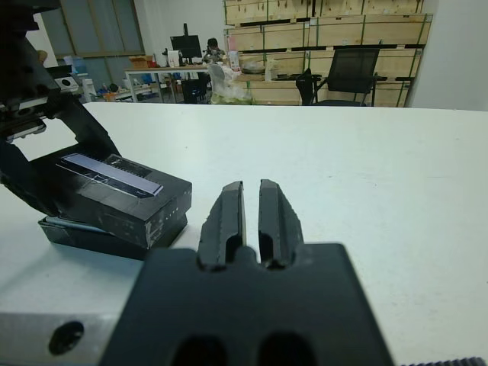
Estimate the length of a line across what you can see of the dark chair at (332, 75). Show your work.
Physical span ≈ 65.1 cm
Edges: (301, 75), (377, 77)
Span in the image = √((377 - 301)² + (77 - 75)²) = 76 px
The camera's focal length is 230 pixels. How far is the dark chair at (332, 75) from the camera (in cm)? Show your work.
Depth = focal length · physical span / span in the image = 230 · 65.1 / 76 = 197.0 cm
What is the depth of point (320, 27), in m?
2.106
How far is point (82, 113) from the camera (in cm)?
19.0
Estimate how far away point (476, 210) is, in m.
0.200
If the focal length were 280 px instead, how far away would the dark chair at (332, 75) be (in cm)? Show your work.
Depth = focal length · physical span / span in the image = 280 · 65.1 / 76 = 239.8 cm
